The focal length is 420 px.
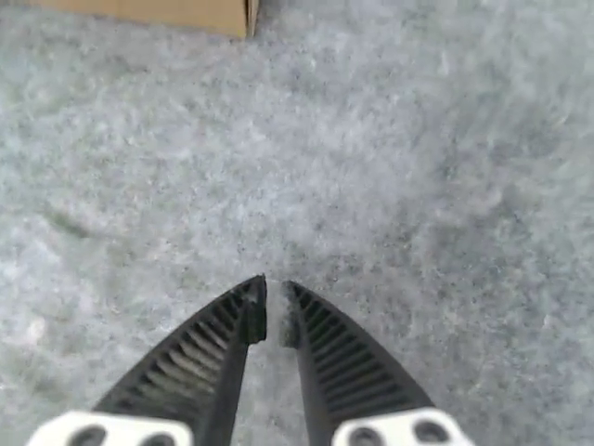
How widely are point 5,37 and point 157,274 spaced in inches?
4.45

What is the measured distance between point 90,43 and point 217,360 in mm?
135

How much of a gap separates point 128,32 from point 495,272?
0.16m

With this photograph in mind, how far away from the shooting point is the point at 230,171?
0.15 metres

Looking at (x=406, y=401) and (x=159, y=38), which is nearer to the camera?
(x=406, y=401)

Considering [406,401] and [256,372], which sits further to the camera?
[256,372]

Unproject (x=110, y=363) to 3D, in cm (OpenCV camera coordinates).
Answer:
(-6.4, 4.6, 13.8)

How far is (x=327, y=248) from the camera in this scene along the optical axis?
0.483ft

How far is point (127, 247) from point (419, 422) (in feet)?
0.37

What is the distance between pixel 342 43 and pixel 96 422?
0.14 m

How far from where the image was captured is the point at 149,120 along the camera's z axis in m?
0.15

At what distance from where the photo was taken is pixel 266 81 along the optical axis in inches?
6.19

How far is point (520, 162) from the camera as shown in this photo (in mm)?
152

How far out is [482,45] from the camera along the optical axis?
15.9cm

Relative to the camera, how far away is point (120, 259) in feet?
0.48

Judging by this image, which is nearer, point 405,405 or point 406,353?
point 405,405

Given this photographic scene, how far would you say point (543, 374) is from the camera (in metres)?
0.14

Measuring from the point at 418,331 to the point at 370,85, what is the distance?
0.09m

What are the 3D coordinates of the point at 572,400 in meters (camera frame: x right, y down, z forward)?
(0.088, 0.059, 0.139)

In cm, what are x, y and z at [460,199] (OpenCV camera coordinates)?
(5.6, -0.9, 15.0)

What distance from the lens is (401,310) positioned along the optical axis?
14.3cm
